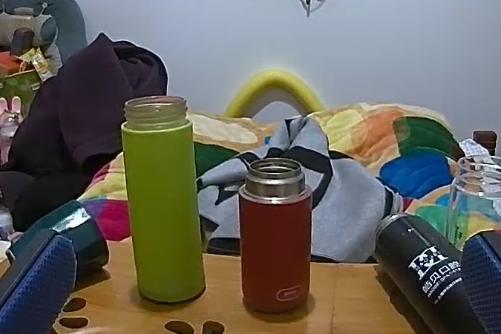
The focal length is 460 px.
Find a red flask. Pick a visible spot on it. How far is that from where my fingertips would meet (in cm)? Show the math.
Where the fingertips would meet: at (267, 234), depth ≈ 12.9 cm
Red flask: at (276, 196), depth ≈ 35.8 cm
Forward = object depth − fingertip depth = 35.8 − 12.9 = 22.9 cm
Right of the fingertips ≈ 0.9 cm
Down from the fingertips ≈ 3.3 cm
Total distance = √(forward² + right² + down²) = √(22.9² + 0.9² + 3.3²) = 23.2 cm
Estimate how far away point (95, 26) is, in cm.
200.7
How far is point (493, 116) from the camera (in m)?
1.807
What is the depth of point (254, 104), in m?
1.964
